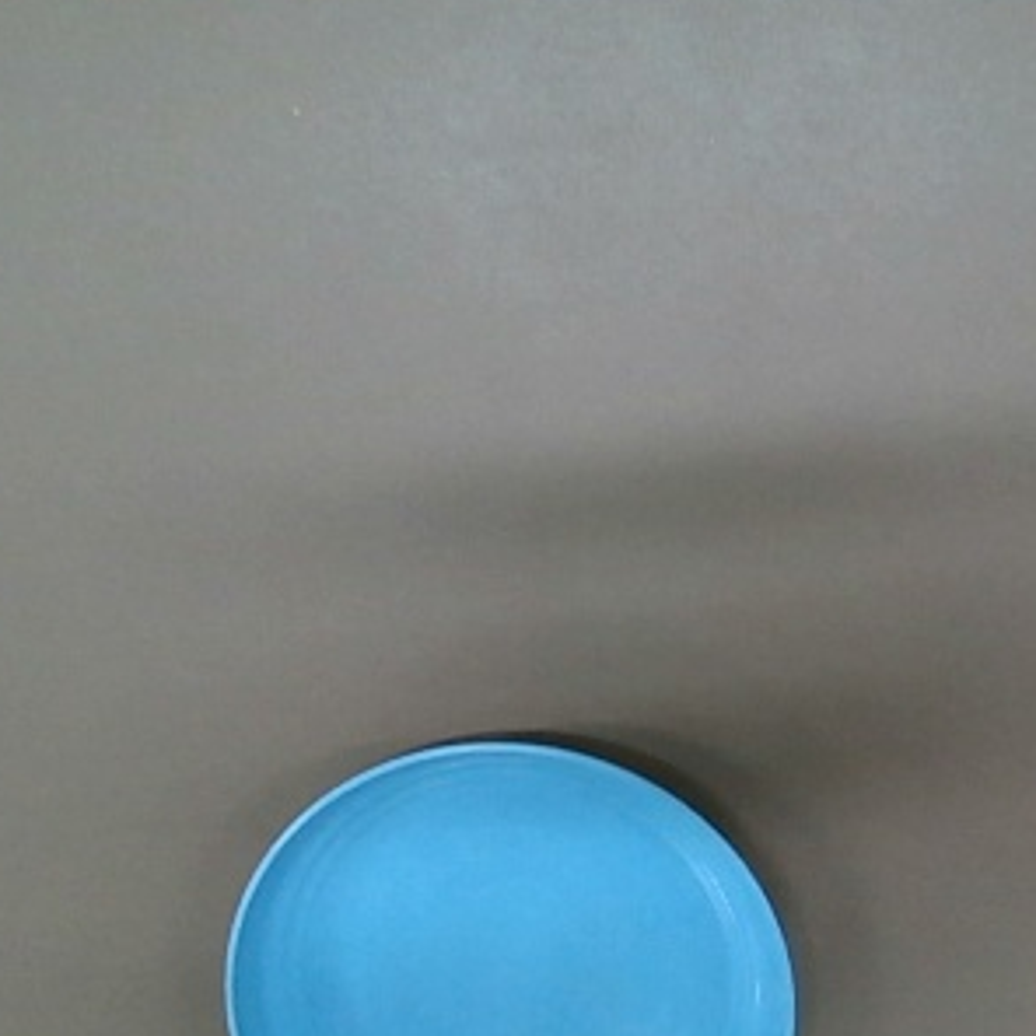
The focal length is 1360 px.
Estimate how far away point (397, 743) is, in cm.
47.1
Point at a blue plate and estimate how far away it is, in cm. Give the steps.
Pixel: (509, 971)
Opposite edges: (229, 997), (792, 997)
Apparent span = 792 − 229 = 563 px
True span ≈ 19.7 cm
Depth = focal length × true span ÷ apparent span = 1360 × 19.7 ÷ 563 = 47.6 cm
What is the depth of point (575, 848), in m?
0.474
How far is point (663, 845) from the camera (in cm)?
47.1
